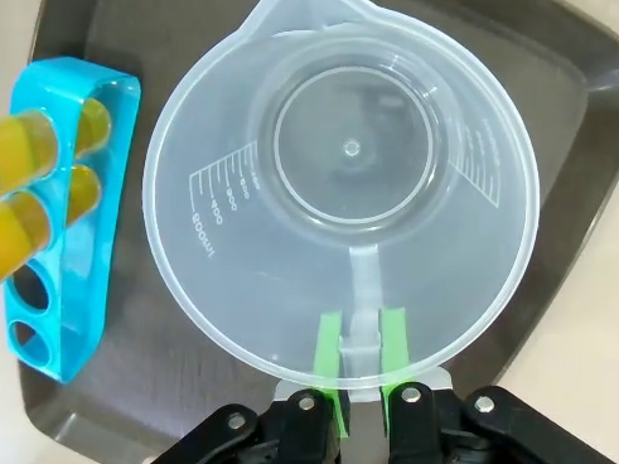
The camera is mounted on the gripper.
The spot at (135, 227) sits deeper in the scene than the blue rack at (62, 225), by 0.06 m.
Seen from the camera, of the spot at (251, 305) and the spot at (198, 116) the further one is the spot at (251, 305).
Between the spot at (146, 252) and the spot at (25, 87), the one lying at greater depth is the spot at (146, 252).
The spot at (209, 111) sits 0.12 m from the camera.
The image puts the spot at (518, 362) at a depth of 0.26 m.
